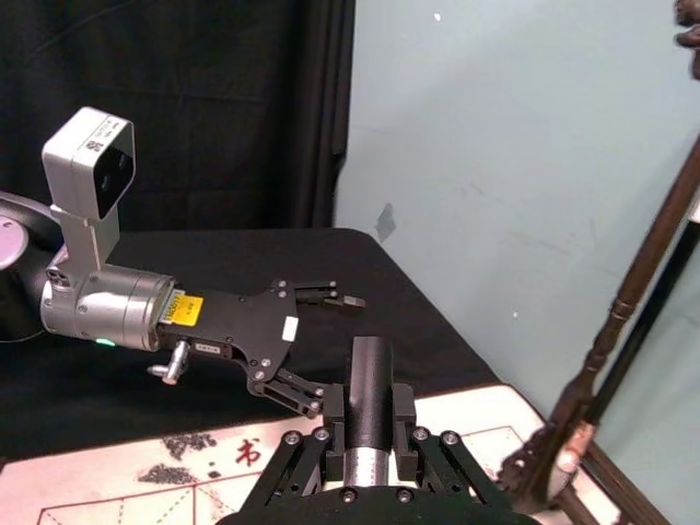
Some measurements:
How far back from the lens is the point at (203, 446)? In inches, please. No need to be exact. It's roughly 14 inches from the lens.
Tell which is farther away: the point at (573, 201) or the point at (427, 121). The point at (427, 121) is farther.
Is the point at (230, 462) more in the foreground than the point at (479, 124)? Yep
